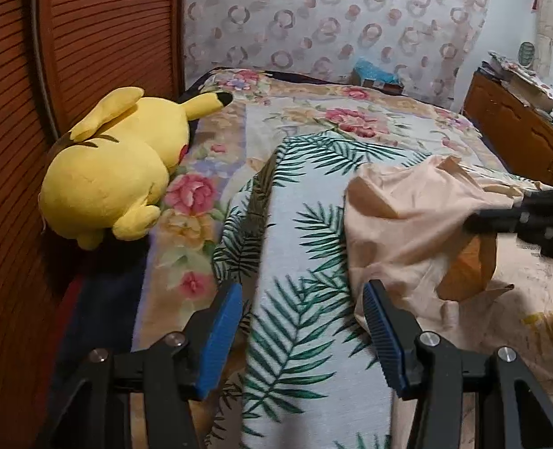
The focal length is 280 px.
[INFO] measured depth of the surface at (95, 277) (millimetres): 441
[INFO] depth to the surface at (235, 5) (millimetres): 1433
[INFO] the surface at (518, 248) or the surface at (219, 309) nearer camera: surface at (219, 309)
[INFO] the surface at (398, 339) distance from viewpoint (millimetres): 75
[INFO] the surface at (255, 68) depth from viewpoint (millimetres): 1784
[INFO] distance from camera to the surface at (369, 16) (millimetres): 1429
